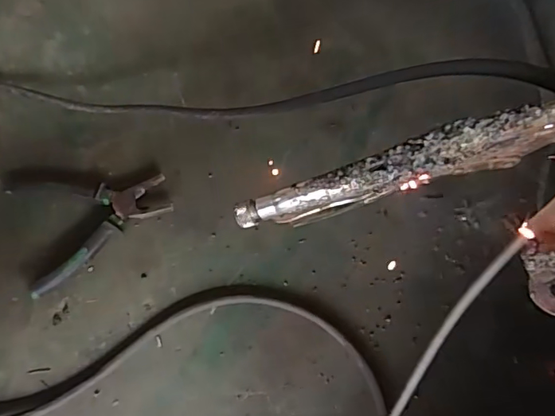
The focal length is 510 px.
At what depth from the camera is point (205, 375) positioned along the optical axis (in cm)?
49.8

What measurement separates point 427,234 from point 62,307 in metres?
0.395

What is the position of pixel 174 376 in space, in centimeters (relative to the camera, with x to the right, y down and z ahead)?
(-10.2, 16.7, 49.5)

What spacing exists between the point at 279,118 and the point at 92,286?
27.1cm

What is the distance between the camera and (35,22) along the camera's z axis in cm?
59.6

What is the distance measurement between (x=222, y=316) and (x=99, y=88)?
29.6 cm

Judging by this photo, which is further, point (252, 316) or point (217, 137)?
point (217, 137)

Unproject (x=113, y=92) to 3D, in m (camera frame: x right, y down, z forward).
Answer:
(-0.190, -0.133, 0.579)

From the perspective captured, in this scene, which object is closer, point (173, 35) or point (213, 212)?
point (213, 212)

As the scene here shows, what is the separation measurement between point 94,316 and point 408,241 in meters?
0.341

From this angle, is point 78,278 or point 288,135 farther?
point 288,135

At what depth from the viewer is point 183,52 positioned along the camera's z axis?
0.599 meters

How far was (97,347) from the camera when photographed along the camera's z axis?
49.7 centimetres

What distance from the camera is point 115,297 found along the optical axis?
0.515m

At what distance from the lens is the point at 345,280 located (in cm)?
54.1

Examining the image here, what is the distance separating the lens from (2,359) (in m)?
0.483

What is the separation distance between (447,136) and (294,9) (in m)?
0.413

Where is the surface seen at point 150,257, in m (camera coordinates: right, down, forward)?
(-0.134, 0.052, 0.528)

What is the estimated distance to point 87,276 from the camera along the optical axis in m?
0.515

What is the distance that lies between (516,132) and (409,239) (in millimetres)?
303

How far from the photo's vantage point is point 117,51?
1.956 feet
